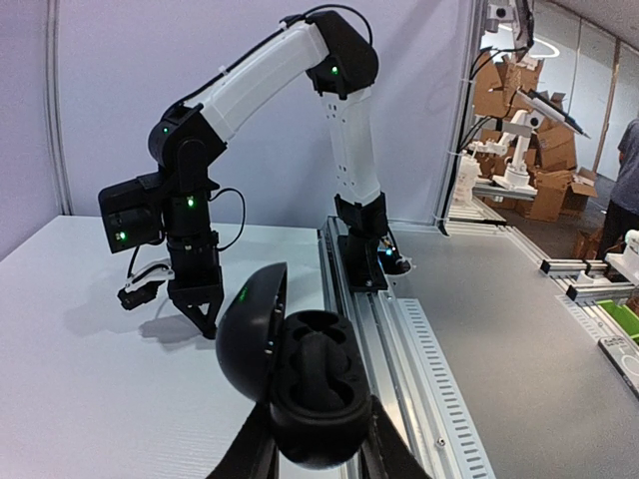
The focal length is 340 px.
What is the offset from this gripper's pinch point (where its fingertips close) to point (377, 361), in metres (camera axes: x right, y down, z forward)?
(0.082, 0.120, 0.337)

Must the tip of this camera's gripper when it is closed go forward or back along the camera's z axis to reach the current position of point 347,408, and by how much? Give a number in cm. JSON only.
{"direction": "back", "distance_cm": 2.6}

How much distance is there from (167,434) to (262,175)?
0.603 meters

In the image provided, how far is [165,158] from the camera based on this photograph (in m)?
0.313

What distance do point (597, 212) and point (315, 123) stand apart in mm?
5260

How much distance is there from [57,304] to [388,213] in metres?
0.767

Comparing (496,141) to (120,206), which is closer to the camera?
(120,206)

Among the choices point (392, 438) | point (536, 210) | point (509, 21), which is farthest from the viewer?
point (536, 210)

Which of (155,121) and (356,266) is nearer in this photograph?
(356,266)

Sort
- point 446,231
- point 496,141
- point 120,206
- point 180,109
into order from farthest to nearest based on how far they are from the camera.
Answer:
point 496,141 → point 446,231 → point 180,109 → point 120,206

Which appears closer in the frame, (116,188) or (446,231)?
(116,188)

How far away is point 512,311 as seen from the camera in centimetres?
54.2

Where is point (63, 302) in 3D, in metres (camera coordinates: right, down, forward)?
(-0.426, 0.116, 0.452)

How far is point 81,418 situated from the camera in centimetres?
28.4

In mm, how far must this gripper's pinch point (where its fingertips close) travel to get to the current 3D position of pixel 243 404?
308

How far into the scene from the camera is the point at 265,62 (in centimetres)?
34.3

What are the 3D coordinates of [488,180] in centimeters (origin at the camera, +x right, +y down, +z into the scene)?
(73.0, -22.9, 130.3)

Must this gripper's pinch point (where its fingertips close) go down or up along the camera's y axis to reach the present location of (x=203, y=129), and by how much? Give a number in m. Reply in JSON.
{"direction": "up", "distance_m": 0.161}

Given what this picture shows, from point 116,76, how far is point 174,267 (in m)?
0.589

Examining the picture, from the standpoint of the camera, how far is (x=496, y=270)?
0.677 meters

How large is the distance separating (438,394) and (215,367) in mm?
287

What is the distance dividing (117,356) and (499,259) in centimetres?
78.6

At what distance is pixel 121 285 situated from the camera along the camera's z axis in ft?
1.709

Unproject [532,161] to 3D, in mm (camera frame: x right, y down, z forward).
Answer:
(2646, -893, 3516)

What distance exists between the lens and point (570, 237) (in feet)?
10.096

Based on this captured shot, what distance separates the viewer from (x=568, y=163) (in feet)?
11.393

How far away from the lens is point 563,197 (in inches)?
133.13
